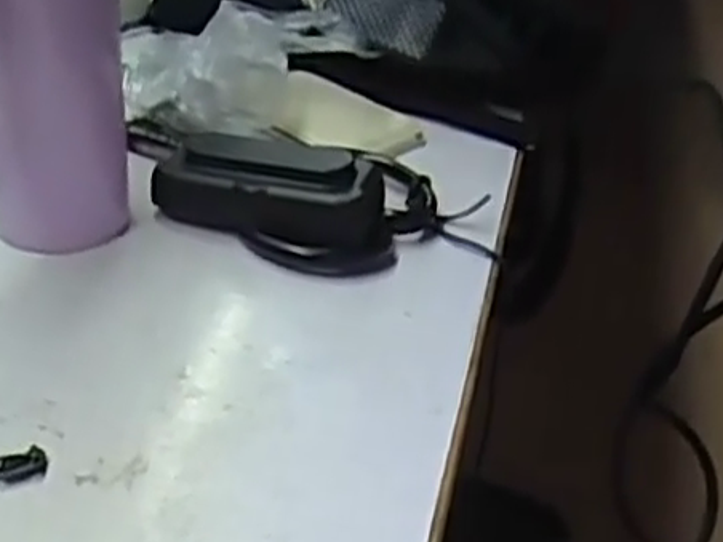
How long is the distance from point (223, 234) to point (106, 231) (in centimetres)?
5.4

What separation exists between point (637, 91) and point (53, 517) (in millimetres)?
451

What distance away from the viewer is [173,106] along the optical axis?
539mm

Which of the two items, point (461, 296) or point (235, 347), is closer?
point (235, 347)

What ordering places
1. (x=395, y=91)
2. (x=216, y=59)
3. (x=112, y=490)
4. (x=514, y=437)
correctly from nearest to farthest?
(x=112, y=490) < (x=216, y=59) < (x=395, y=91) < (x=514, y=437)

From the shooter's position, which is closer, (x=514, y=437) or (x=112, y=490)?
(x=112, y=490)

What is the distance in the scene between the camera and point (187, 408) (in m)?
0.373

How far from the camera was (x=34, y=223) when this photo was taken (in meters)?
0.445

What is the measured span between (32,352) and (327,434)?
0.123 m

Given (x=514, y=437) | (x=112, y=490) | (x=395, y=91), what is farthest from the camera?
(x=514, y=437)

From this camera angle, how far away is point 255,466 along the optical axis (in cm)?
35.5

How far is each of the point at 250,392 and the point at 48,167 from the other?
145mm

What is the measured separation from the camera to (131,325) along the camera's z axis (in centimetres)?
41.5

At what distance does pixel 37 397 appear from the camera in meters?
0.369

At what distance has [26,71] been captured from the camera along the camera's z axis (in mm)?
421

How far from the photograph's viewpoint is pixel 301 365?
40.5 cm

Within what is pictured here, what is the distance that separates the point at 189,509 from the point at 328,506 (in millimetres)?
49

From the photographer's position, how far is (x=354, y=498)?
35.0 centimetres

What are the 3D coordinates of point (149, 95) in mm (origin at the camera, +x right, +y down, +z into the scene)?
(-117, -97, 552)

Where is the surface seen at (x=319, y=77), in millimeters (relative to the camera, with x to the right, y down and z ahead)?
(-26, -114, 601)

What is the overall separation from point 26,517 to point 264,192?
193mm

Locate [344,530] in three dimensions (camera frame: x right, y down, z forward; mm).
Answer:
(-6, 89, 336)

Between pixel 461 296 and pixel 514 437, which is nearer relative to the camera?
pixel 461 296
